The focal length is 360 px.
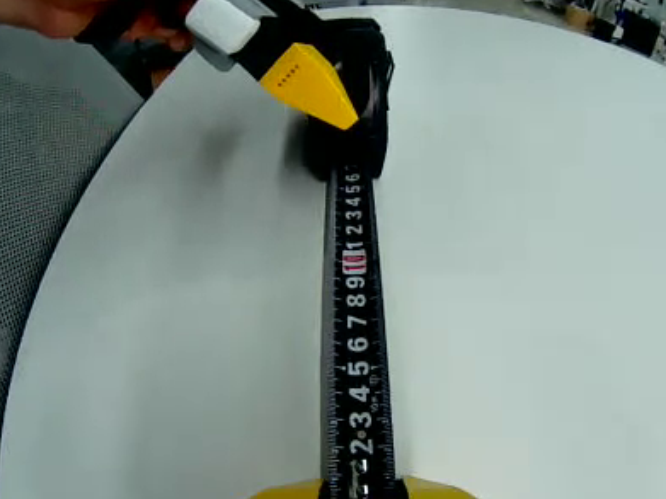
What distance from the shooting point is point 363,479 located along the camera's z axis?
0.10 m

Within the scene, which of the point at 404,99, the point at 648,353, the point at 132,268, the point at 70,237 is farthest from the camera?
the point at 404,99

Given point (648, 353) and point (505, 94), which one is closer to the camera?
point (648, 353)

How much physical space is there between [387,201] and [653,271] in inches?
6.74

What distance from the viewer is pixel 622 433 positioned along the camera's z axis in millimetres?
106

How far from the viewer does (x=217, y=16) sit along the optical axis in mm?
135

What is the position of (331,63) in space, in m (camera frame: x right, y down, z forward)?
(-0.002, -0.098, 0.173)

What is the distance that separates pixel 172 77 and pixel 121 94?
7.1cm

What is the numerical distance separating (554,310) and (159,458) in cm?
19.4

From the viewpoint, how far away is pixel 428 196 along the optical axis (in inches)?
7.83

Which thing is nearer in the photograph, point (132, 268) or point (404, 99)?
point (132, 268)

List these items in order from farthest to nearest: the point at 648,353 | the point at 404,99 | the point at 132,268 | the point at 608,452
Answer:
the point at 404,99 → the point at 132,268 → the point at 648,353 → the point at 608,452

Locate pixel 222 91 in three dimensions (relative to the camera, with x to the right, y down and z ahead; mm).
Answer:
(-108, -158, 320)

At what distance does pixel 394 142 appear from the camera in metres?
0.23

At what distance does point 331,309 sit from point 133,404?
0.341 ft

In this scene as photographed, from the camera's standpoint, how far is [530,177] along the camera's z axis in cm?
20.6

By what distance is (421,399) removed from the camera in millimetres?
131

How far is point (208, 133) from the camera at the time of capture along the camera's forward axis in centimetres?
26.9

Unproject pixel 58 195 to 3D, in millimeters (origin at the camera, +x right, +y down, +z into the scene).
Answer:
(-246, -61, 256)

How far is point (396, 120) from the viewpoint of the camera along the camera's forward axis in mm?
251

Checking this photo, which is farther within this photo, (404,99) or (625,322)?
(404,99)

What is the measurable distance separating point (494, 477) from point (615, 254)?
14.8cm

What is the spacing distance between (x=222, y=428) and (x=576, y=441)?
0.493ft
